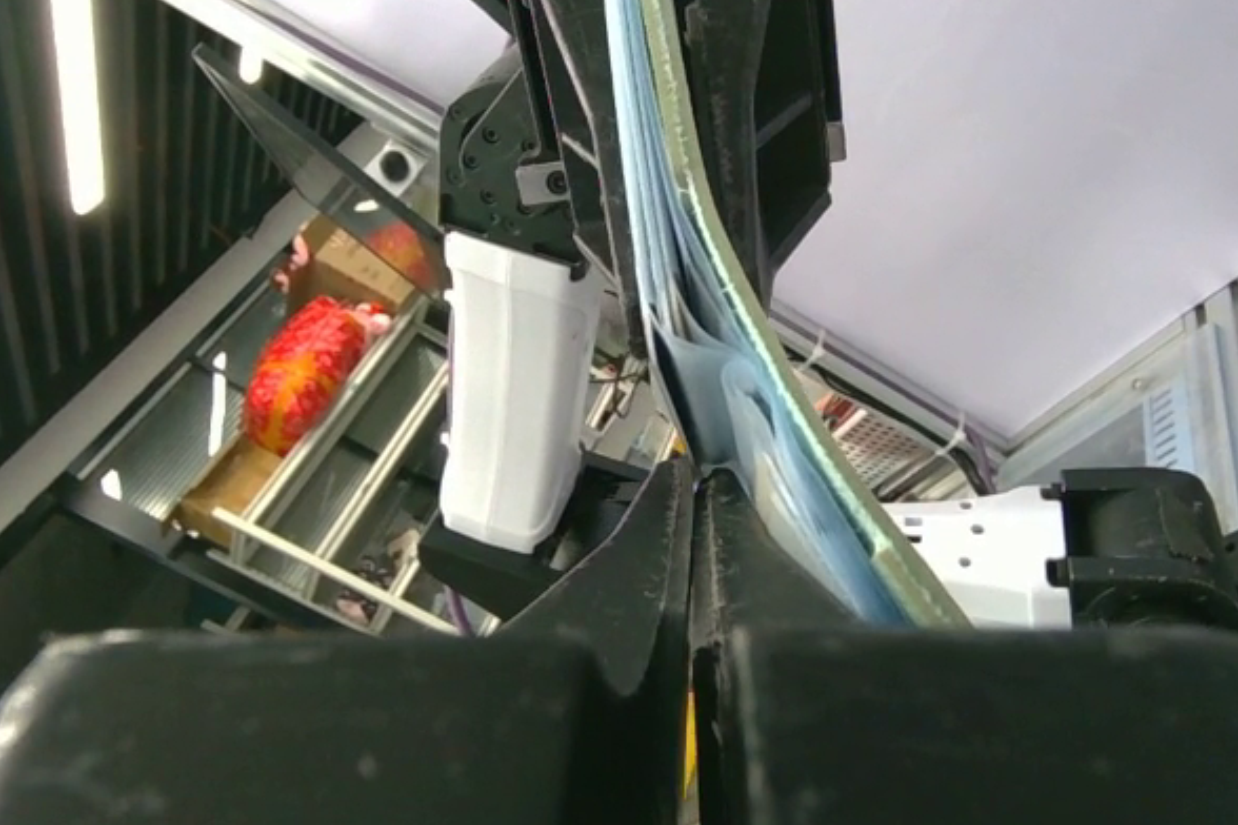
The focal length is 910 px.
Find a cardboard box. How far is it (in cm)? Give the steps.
Position in the image: (238, 470)
Edges: (197, 534), (252, 444)
Span in the image = sqrt((252 - 197)^2 + (534 - 444)^2) = 105 px
Physical span ≈ 39.0 cm
Depth = focal length * physical span / span in the image = 910 * 39.0 / 105 = 338.0 cm
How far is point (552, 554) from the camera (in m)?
0.456
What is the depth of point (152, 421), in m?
3.830
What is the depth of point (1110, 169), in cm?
61.0
